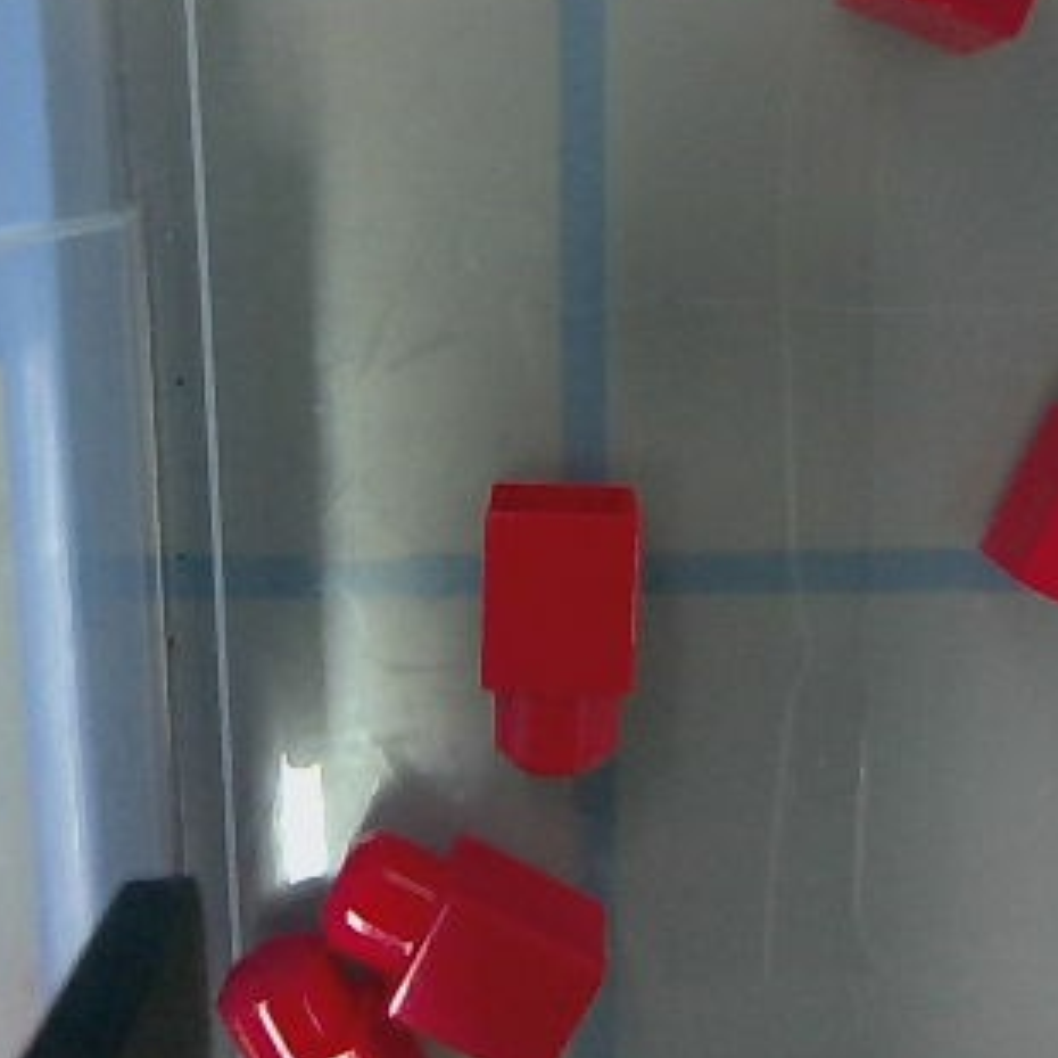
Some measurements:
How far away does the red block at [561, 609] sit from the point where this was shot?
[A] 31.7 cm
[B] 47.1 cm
A
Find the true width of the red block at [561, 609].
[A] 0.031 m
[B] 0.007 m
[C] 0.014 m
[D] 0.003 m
A
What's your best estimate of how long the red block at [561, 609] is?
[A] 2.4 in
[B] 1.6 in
A
